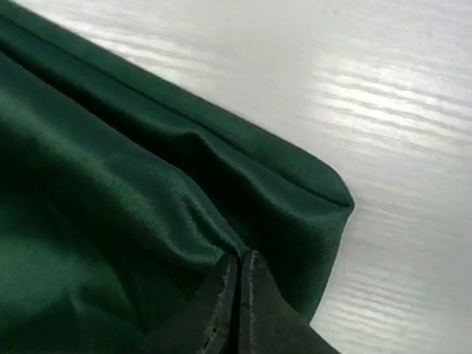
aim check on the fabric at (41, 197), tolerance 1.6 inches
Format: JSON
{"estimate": false}

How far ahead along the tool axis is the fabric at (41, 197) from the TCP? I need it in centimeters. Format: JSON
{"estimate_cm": 3.8}

